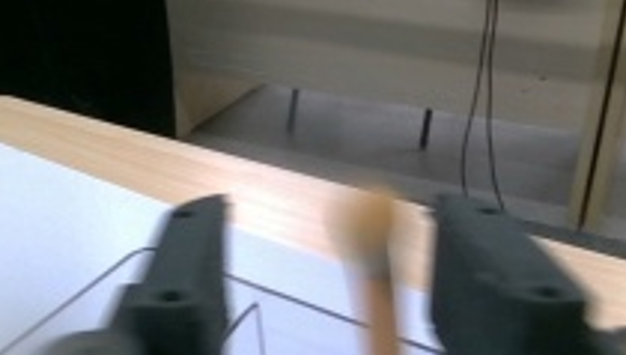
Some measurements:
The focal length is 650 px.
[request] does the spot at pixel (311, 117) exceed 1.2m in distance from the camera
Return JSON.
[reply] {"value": true}
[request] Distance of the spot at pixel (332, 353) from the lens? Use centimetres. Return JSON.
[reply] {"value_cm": 29.0}
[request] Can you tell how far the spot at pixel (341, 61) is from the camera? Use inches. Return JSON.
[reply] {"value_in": 63.7}
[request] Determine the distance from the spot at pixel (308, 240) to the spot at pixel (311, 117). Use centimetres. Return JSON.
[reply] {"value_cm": 170.5}
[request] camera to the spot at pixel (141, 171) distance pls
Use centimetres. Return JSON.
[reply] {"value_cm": 49.4}
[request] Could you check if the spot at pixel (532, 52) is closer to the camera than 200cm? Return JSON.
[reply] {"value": true}
